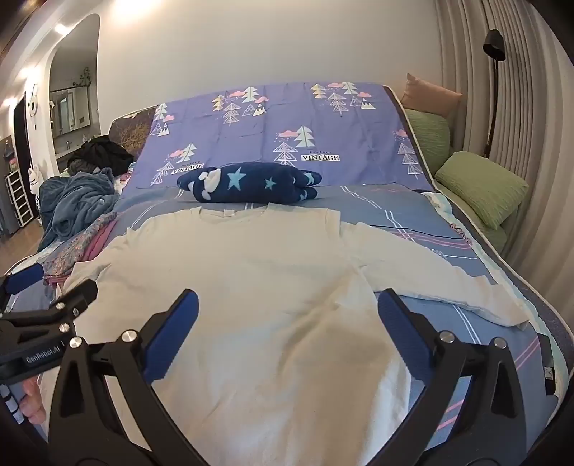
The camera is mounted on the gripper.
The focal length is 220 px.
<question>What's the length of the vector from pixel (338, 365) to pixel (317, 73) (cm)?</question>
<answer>approx 144.5 cm</answer>
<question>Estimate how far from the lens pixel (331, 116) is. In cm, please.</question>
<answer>Roughly 102.2 cm.</answer>
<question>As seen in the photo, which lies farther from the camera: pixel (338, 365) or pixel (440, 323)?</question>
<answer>Pixel (440, 323), it's more distant.</answer>
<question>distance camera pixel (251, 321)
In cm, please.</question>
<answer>Close to 22.7 cm.</answer>
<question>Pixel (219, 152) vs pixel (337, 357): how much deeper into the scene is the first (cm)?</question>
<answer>by 76.4 cm</answer>
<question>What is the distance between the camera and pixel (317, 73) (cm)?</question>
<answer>It's about 111.7 cm away.</answer>
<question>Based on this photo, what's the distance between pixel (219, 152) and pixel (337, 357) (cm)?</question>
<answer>About 96.7 cm.</answer>
